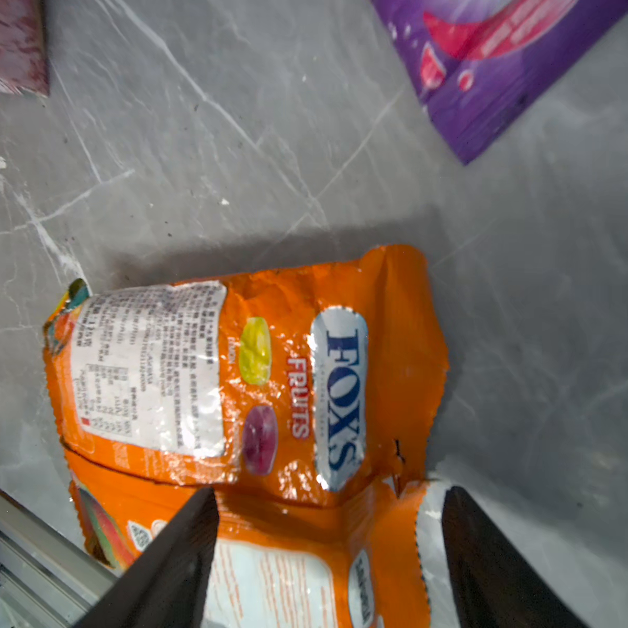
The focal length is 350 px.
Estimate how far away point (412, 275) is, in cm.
9.6
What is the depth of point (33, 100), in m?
0.158
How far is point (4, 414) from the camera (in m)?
0.216
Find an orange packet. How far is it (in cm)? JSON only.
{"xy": [265, 382], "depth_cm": 8.8}
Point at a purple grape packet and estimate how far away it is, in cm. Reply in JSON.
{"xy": [485, 53], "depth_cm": 7.9}
